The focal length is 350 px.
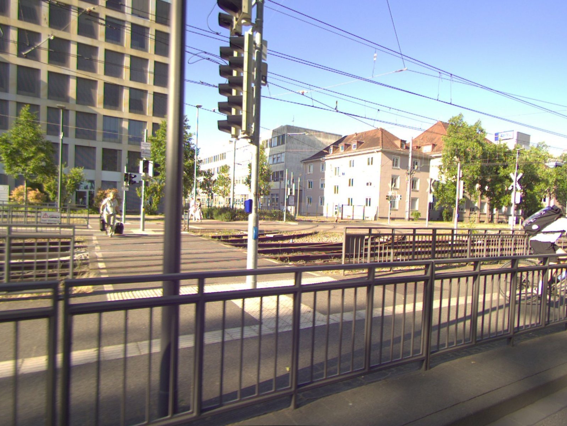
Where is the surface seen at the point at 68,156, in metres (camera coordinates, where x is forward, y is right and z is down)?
(39.35, -24.32, -6.16)

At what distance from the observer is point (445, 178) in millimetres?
53191

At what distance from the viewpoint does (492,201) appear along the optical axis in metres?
58.8

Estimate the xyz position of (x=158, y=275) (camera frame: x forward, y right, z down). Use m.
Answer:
(6.44, -2.32, 1.11)

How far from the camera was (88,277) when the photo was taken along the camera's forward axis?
17.7 feet

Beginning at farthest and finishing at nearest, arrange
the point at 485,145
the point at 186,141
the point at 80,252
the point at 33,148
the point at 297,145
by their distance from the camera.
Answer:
the point at 297,145, the point at 485,145, the point at 186,141, the point at 33,148, the point at 80,252

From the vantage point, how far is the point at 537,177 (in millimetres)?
62259

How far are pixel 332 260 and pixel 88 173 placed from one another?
38.9 m

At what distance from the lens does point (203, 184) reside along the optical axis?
44788 mm

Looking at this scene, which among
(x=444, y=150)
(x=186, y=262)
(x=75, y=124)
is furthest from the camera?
(x=444, y=150)

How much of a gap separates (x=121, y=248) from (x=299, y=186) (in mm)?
67647

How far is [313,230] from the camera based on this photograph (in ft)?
65.0

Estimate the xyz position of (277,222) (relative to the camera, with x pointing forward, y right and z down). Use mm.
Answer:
(27255, -498, 710)

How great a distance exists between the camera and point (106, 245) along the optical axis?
32.9 feet

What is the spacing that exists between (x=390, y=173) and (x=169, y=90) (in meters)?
53.5

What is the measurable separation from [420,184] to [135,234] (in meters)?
51.0

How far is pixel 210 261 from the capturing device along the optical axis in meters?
8.08

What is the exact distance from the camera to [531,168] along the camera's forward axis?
61121 mm

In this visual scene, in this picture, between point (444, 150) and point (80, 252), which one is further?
point (444, 150)

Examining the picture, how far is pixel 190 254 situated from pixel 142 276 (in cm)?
285

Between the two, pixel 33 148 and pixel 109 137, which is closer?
pixel 33 148

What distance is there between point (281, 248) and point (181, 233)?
5094 millimetres
